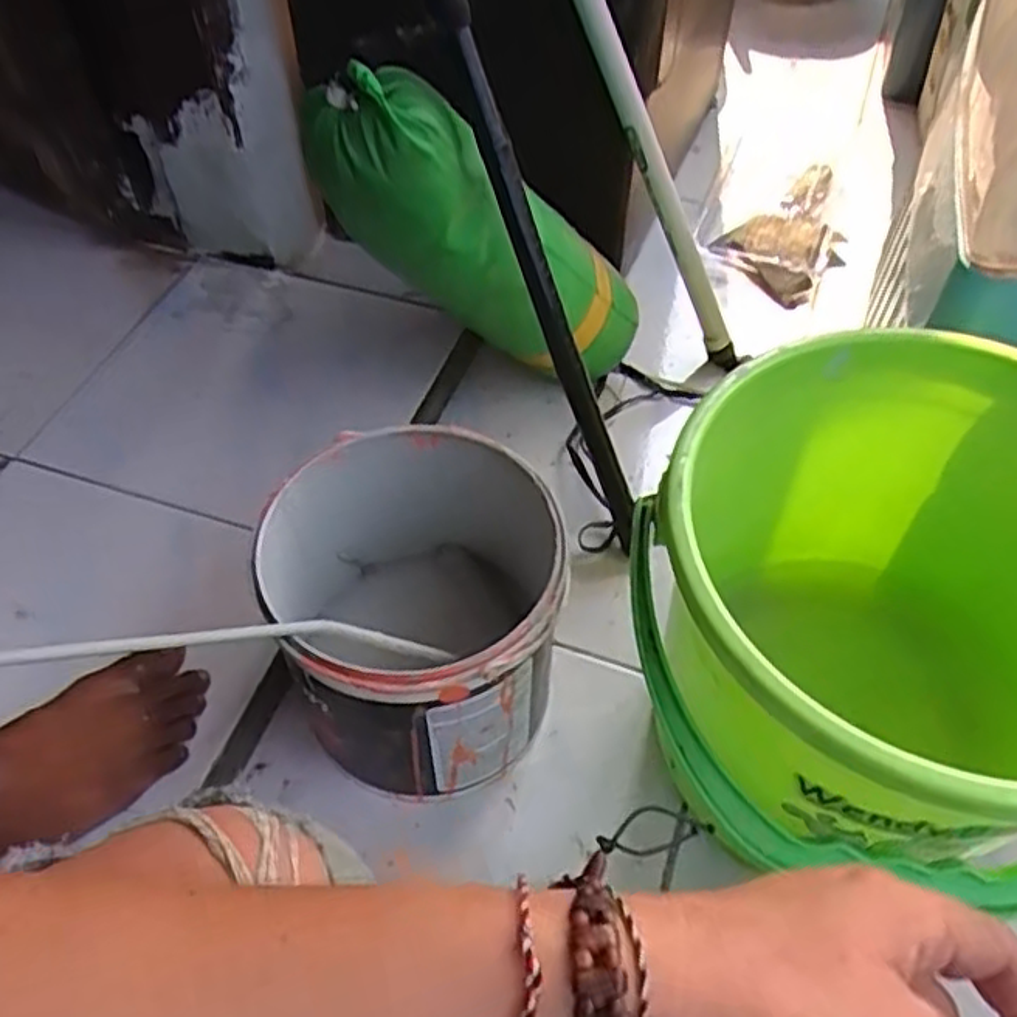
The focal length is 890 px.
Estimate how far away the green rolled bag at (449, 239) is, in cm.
73.2
